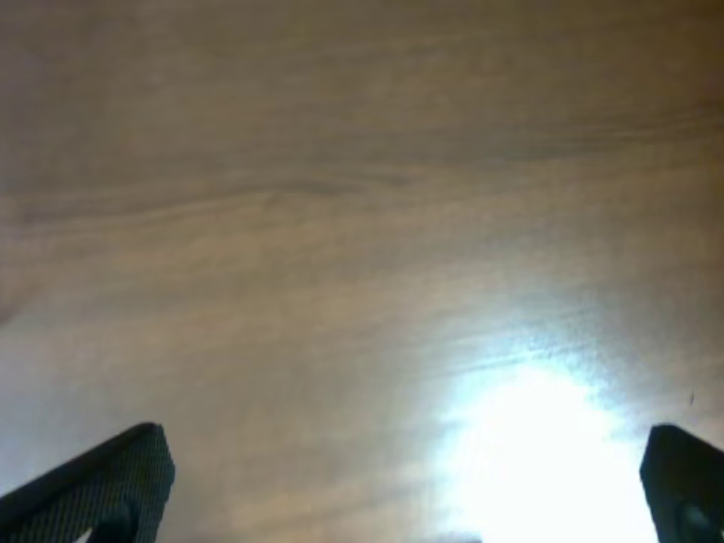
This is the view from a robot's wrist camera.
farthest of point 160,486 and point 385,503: Point 385,503.
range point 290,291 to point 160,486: 274 mm.
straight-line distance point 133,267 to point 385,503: 266 mm.
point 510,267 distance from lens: 373 mm.
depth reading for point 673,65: 354 mm.
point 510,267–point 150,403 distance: 289 mm.
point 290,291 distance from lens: 367 mm.
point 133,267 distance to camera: 358 mm.
